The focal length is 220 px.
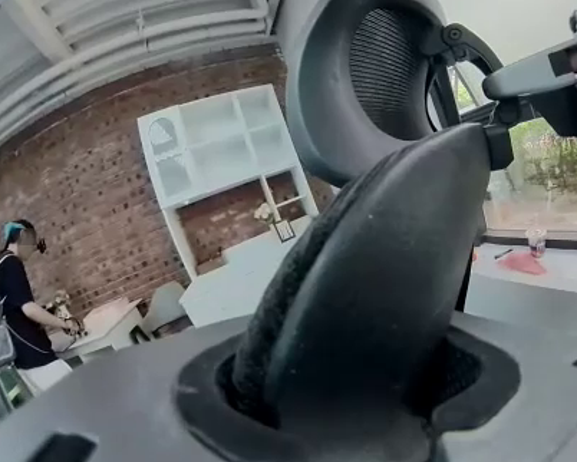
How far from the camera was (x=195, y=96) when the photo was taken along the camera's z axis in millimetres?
1674

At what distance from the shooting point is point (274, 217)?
1.649 metres

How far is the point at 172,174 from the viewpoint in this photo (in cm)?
143.1

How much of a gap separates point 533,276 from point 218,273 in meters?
1.719

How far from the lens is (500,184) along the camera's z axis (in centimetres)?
79.9

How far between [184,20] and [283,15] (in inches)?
35.26

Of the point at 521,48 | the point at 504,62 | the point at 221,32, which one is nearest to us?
the point at 521,48

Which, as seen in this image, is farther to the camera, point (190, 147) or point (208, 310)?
point (190, 147)

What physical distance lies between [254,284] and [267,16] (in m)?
2.112

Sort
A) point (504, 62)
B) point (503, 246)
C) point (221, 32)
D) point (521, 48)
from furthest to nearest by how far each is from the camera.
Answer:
point (221, 32) > point (503, 246) > point (504, 62) > point (521, 48)

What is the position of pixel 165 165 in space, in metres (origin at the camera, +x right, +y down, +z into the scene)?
(-0.854, -0.415, 1.412)

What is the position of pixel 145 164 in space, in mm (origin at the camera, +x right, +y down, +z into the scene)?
(-1193, -500, 1656)

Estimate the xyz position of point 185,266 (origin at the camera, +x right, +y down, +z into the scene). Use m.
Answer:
(-0.710, 0.250, 1.511)

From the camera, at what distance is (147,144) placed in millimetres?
1360

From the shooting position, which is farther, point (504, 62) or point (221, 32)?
point (221, 32)

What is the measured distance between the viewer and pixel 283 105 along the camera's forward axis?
1.838 m

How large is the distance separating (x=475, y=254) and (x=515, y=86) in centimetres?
118.5

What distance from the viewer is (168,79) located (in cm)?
160.7

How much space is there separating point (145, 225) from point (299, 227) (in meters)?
1.252

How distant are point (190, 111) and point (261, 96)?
562 millimetres

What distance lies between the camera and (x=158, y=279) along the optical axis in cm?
175.4

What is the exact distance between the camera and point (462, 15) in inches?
20.18

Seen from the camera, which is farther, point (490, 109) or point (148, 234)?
point (148, 234)
